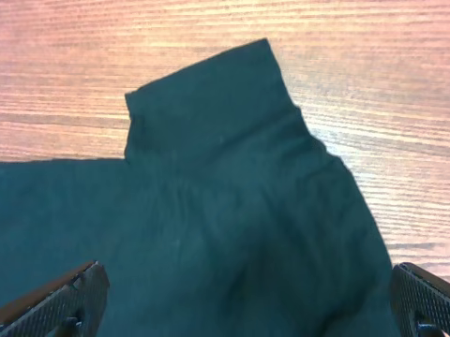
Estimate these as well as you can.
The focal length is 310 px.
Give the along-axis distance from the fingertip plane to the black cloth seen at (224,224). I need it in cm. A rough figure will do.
16 cm
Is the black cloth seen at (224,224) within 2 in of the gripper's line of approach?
no
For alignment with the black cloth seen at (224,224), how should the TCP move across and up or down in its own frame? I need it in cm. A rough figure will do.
left 2 cm, down 9 cm
